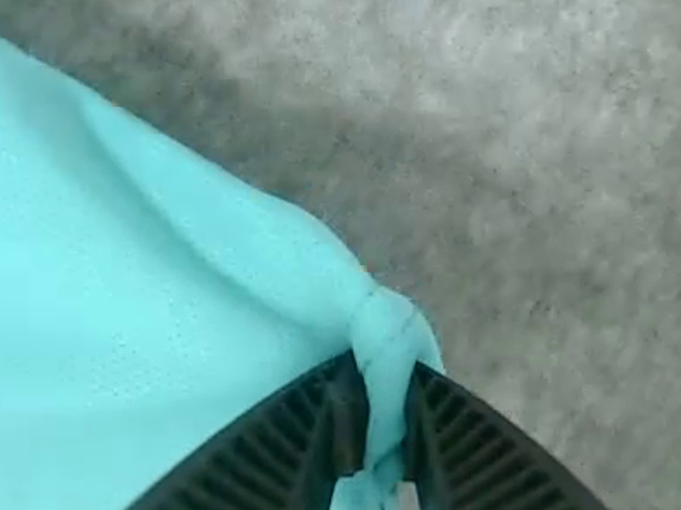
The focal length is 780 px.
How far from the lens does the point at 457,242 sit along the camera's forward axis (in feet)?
0.636

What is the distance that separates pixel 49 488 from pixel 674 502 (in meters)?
0.161

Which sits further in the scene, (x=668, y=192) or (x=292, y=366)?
(x=668, y=192)

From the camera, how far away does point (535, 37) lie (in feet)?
0.622

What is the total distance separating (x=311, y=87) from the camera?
0.185 metres

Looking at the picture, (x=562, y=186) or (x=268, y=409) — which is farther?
(x=562, y=186)

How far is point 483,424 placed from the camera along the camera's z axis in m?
0.111

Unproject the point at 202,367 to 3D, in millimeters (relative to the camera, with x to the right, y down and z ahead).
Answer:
(-25, 20, 146)

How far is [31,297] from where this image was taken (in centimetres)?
14.5

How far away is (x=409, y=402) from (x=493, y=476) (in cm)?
2.8

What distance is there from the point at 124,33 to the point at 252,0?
2.9cm

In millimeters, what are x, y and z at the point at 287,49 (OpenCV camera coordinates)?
(-12, -48, 183)

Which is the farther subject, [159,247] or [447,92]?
[447,92]

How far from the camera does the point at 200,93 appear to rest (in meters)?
0.182

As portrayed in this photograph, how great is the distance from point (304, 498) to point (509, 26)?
13.2 cm

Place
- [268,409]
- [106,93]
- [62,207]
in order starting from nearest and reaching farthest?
[268,409]
[62,207]
[106,93]

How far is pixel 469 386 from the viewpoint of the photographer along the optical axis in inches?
7.84

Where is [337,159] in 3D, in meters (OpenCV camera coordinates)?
(-0.001, -0.023, 0.188)

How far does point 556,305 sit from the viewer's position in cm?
19.9

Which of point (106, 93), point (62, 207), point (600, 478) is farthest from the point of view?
point (600, 478)

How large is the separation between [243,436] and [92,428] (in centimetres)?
5.5

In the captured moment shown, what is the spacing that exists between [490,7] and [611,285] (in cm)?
7.8

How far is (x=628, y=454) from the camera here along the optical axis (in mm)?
208
